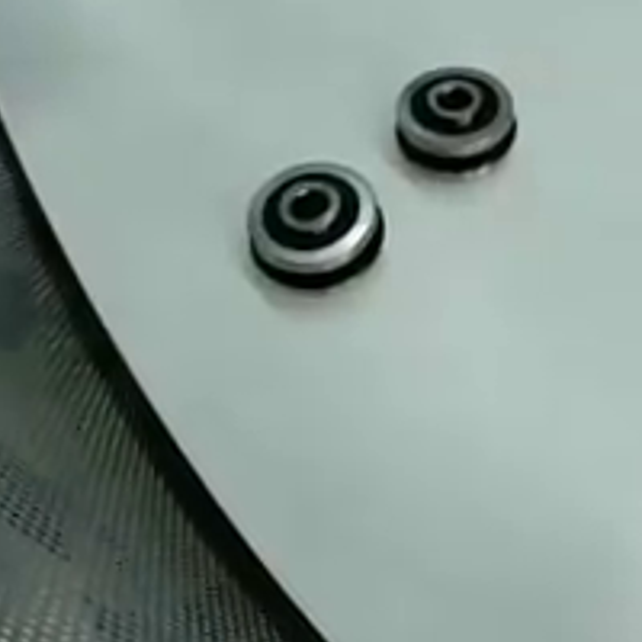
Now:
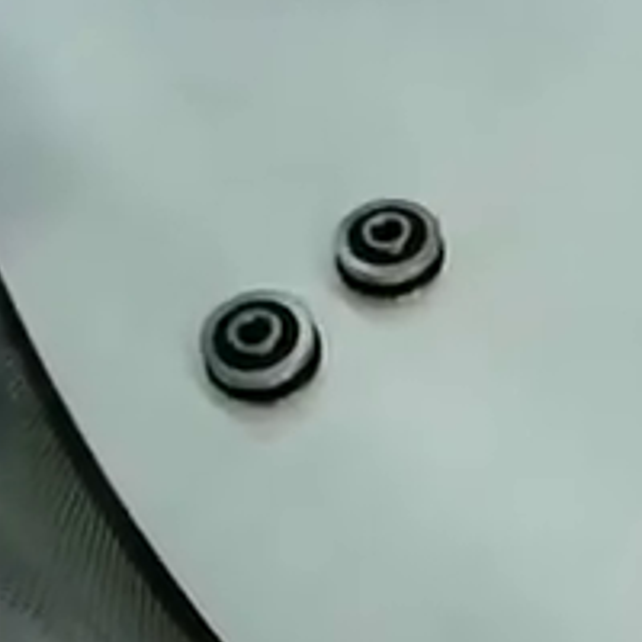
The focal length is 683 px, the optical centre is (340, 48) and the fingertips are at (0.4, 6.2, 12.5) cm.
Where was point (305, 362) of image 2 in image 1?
[365, 242]
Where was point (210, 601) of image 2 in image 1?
[253, 526]
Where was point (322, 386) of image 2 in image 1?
[383, 271]
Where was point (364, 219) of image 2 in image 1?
[428, 87]
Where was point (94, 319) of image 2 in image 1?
[125, 207]
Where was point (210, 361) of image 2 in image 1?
[257, 241]
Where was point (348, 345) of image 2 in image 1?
[411, 224]
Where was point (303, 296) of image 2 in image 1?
[362, 169]
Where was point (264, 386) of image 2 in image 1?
[319, 270]
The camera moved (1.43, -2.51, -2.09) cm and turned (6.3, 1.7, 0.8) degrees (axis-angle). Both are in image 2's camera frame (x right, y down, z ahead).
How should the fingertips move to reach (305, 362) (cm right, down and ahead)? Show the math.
Match in image 1: (365, 242)
Lens distortion: noticeable, but triangulation still works here
Without the rotation = (365, 242) rotated by (-6.3, -1.7, -0.8) degrees = (349, 326)
Disparity in x = 349 - 305 = 44 px
Pixels from centre = 349 - 340 = 9 px
Depth = (focal length * move right - pixels from centre * move ahead) / disparity = (683 * 1.43 - 9 * (-2.09)) / 44 = (976.69 - (-18.81)) / 44 = 995.5 / 44 = 22.6 cm
Right of the camera ≈ -1.2 cm
Down from the camera ≈ 11.2 cm
From the fingertips = (right, down, depth) - fingertips = (-1.2, 11.2, 22.6) - (0.4, 6.2, 12.5) = (-1.6, 5.0, 10.1) cm
Between the fingers? no
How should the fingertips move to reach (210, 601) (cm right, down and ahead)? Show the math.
Match in image 1: (253, 526)
Lens distortion: too large to triangulate
Estimated depth ≈ 15.6 cm
Right of the camera ≈ -4.0 cm
Down from the camera ≈ 17.0 cm
From the fingertips = (right, down, depth) - fingertips = (-4.0, 17.0, 15.6) - (0.4, 6.2, 12.5) = (-4.4, 10.8, 3.1) cm
Between the fingers? no
